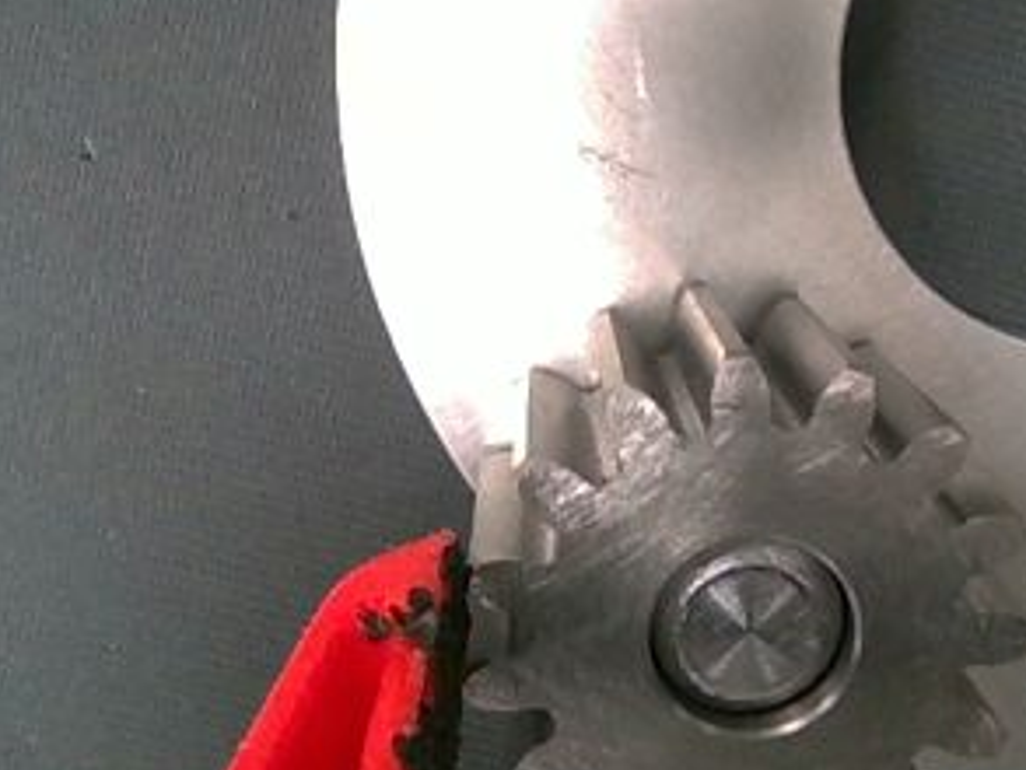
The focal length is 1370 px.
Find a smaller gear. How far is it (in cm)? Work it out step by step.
Location: (730, 565)
Edge pixels: (531, 433), (922, 768)
Apparent size = √((922 − 531)² + (768 − 433)²) = 515 px
Actual size ≈ 3.7 cm
Depth = focal length × actual size / apparent size = 1370 × 3.7 / 515 = 9.8 cm
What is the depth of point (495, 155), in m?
0.121
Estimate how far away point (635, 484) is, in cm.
9.1
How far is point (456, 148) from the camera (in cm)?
12.0
